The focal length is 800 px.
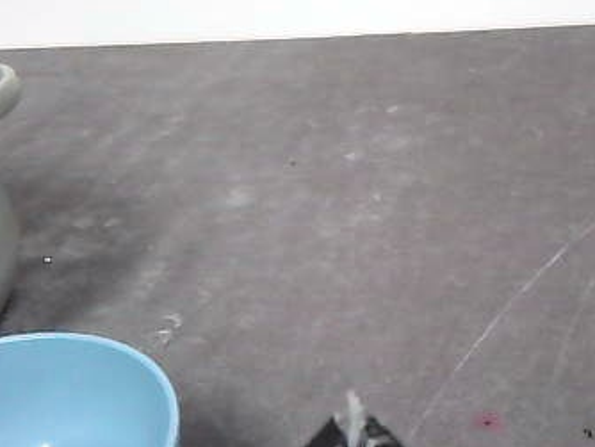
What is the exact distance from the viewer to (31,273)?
44.8cm

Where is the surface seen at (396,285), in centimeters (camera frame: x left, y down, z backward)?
(-4.9, 3.1, -39.1)

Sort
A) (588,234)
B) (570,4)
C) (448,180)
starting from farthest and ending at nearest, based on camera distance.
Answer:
(570,4)
(448,180)
(588,234)

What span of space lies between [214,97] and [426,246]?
303 millimetres

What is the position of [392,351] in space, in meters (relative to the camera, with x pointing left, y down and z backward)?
(-0.042, 0.056, -0.346)

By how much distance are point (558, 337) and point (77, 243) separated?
277mm

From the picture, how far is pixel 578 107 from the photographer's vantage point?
1.835ft

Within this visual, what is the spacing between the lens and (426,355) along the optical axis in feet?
1.115

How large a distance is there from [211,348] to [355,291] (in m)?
0.076

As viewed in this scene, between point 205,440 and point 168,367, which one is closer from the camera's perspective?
point 205,440

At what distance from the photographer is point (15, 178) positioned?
1.850 ft

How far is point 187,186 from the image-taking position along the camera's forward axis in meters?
0.524

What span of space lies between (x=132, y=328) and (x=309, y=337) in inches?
3.43

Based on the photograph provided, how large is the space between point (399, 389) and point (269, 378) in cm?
5.7

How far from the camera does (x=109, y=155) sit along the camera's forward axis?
1.918ft

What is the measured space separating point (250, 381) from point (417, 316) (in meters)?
0.084

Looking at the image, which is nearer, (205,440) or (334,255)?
(205,440)

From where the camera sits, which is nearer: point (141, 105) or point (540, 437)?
point (540, 437)

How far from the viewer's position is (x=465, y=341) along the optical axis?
34.5cm

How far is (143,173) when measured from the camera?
0.549 metres

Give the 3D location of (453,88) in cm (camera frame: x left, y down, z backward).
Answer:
(-12.0, -10.4, -62.1)

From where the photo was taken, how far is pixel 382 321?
1.204 ft

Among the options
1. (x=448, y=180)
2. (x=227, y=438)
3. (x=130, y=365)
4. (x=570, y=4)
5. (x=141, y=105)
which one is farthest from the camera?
(x=570, y=4)
